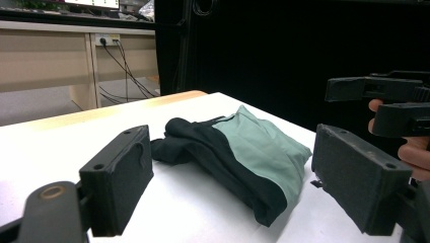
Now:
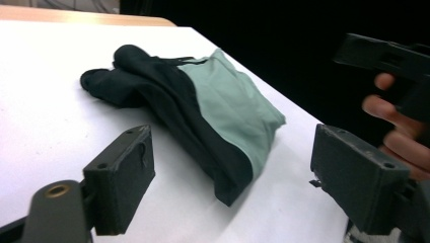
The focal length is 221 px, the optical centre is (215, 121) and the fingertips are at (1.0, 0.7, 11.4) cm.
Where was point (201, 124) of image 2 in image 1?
[236, 165]
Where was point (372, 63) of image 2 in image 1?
[359, 95]
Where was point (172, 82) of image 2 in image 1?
[209, 138]
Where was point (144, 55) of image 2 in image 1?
[186, 122]
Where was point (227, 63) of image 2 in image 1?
[250, 115]
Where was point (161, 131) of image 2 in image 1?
[207, 177]
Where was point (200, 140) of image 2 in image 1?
[236, 177]
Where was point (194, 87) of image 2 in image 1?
[226, 139]
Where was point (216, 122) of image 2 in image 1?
[248, 162]
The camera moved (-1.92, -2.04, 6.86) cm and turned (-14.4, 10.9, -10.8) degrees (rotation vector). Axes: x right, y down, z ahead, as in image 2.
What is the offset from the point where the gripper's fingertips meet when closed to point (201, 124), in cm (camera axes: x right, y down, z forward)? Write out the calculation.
Same point in image 1: (236, 165)
Lens distortion: small
With the camera's turn undone = (236, 165) rotated by (14.4, -10.9, 10.8) degrees = (191, 108)
Shift in y = 108 - 124 = -16 px
Pixels from centre = 108 - 121 = -13 px
Depth = (focal length × move down - pixels from centre × move ahead) / shift = (221 × (-2.04) - (-13) × 6.86) / (-16) = (-450.84 - (-89.18)) / (-16) = -361.66 / (-16) = 22.6 cm
Right of the camera = (x - centre x) × depth / focal length = (201 - 215) × 22.6 / 221 = -1.4 cm
Down from the camera = (y - centre y) × depth / focal length = (124 - 121) × 22.6 / 221 = 0.3 cm
From the fingertips = (right, down, depth) - fingertips = (-1.4, 0.3, 22.6) - (1.0, 0.7, 11.4) = (-2.4, -0.4, 11.2) cm
Would closing now pinch that exact spot? no
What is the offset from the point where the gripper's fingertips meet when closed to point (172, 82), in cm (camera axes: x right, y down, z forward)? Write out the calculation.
Same point in image 1: (209, 138)
Lens distortion: small
With the camera's turn undone = (209, 138) rotated by (14.4, -10.9, 10.8) degrees = (168, 76)
Shift in y = 76 - 82 = -6 px, too small to triangulate
Depth ≈ 23.7 cm
Right of the camera = (x - centre x) × depth / focal length = (172 - 215) × 23.7 / 221 = -4.6 cm
Down from the camera = (y - centre y) × depth / focal length = (82 - 121) × 23.7 / 221 = -4.2 cm
From the fingertips = (right, down, depth) - fingertips = (-4.6, -4.2, 23.7) - (1.0, 0.7, 11.4) = (-5.6, -4.9, 12.3) cm
Would closing now pinch that exact spot? no
